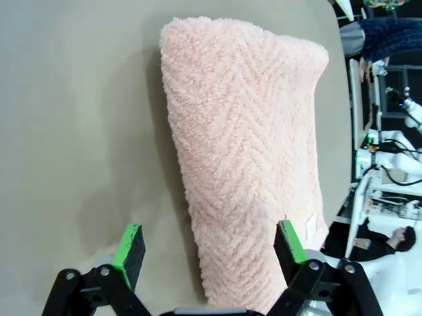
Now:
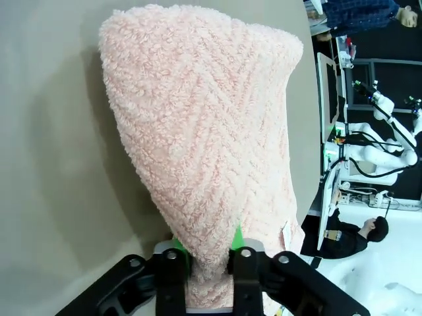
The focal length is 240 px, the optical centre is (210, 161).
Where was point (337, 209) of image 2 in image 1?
[367, 218]
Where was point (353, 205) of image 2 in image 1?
[383, 215]
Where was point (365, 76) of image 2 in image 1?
[398, 83]
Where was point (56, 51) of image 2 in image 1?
[123, 46]
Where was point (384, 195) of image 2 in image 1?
[414, 205]
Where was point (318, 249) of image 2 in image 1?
[346, 257]
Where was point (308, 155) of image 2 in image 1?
[338, 157]
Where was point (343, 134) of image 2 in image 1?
[376, 142]
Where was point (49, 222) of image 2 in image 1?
[109, 181]
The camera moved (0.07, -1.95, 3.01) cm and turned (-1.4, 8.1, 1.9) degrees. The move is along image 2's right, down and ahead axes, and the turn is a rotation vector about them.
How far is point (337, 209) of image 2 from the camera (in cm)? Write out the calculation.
Same point in image 1: (367, 218)
Lens distortion: too large to triangulate
Depth ≈ 216.7 cm
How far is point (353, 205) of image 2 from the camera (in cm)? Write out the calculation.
Same point in image 1: (383, 215)
Lens distortion: too large to triangulate
Depth ≈ 388.4 cm
